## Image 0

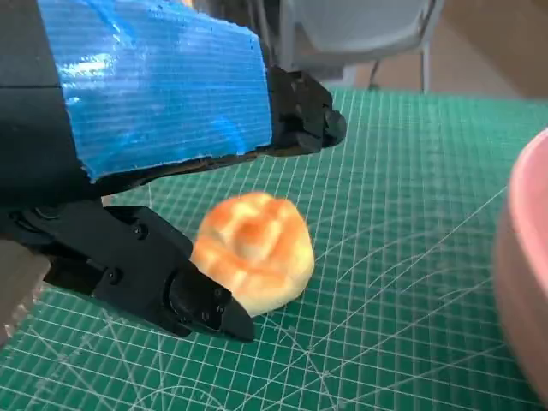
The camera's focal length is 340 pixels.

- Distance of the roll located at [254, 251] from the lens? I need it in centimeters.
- Approximately 18.7 centimeters.
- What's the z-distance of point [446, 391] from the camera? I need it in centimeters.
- Close to 17.0 centimeters.
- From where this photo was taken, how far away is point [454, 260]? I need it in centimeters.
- Point [454, 260] sits about 21.7 centimeters away.
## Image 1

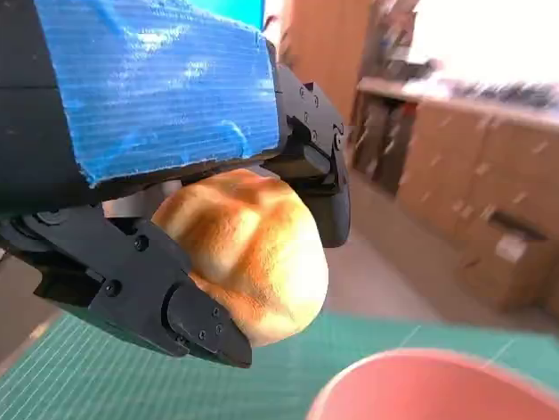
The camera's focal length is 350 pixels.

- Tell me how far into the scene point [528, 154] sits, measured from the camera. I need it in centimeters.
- Around 164.0 centimeters.
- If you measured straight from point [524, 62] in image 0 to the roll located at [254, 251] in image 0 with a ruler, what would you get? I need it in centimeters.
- My estimate is 193.7 centimeters.
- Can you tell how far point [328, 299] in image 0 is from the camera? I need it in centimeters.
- That's 20.7 centimeters.
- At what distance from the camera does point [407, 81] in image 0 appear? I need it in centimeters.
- 147.8 centimeters from the camera.
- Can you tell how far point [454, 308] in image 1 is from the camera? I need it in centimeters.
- Depth: 161.0 centimeters.
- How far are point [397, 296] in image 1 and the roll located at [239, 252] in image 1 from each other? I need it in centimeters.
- About 170.9 centimeters.
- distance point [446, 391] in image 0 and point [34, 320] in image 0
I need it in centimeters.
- Around 24.6 centimeters, point to point.
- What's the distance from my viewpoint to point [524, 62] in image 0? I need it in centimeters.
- 155.1 centimeters.
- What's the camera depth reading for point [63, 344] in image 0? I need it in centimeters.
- That's 20.1 centimeters.
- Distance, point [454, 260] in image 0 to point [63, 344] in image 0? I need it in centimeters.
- 25.0 centimeters
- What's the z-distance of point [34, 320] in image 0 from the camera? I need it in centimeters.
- The depth is 21.2 centimeters.
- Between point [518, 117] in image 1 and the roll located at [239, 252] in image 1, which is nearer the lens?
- The roll located at [239, 252] in image 1 is in front.
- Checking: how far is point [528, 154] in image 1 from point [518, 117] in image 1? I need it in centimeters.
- My estimate is 20.0 centimeters.
